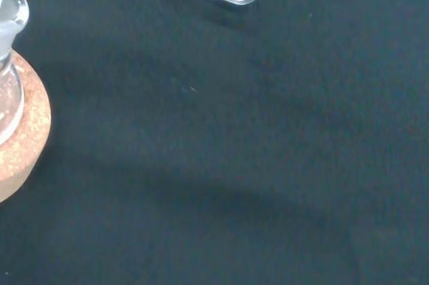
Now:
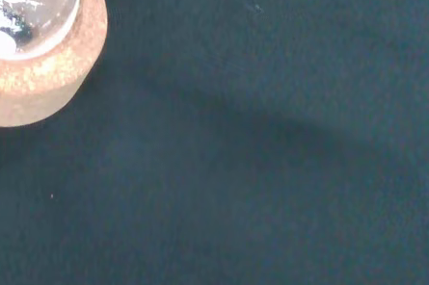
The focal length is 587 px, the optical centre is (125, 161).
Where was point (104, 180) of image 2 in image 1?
[55, 255]
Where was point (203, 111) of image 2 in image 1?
[146, 185]
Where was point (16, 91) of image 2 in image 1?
out of view
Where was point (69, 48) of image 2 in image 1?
[17, 142]
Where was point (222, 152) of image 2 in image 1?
[163, 222]
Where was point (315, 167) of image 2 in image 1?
[251, 230]
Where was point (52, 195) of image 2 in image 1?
[7, 272]
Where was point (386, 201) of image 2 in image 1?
[318, 258]
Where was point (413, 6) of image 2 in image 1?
[337, 78]
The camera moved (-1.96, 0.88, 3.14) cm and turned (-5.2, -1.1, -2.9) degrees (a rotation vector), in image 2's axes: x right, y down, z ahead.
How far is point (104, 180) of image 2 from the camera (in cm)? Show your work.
Match in image 1: (55, 255)
Lens distortion: small
Corrected for the turn = (55, 255) rotated by (5.2, 1.1, 2.9) degrees = (64, 198)
Disparity in x = 64 - 104 = -40 px
Pixels from centre = 64 - 125 = -61 px
Depth = (focal length * move right - pixels from centre * move ahead) / disparity = (587 * (-1.96) - (-61) * 3.14) / (-40) = (-1150.52 - (-191.54)) / (-40) = -958.98 / (-40) = 24.0 cm
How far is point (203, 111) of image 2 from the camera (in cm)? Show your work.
Match in image 1: (146, 185)
Lens distortion: small
Corrected for the turn = (146, 185) rotated by (5.2, 1.1, 2.9) degrees = (157, 133)
Disparity in x = 157 - 203 = -46 px
Pixels from centre = 157 - 125 = 32 px
Depth = (focal length * move right - pixels from centre * move ahead) / disparity = (587 * (-1.96) - 32 * 3.14) / (-46) = (-1150.52 - 100.48) / (-46) = -1251 / (-46) = 27.2 cm
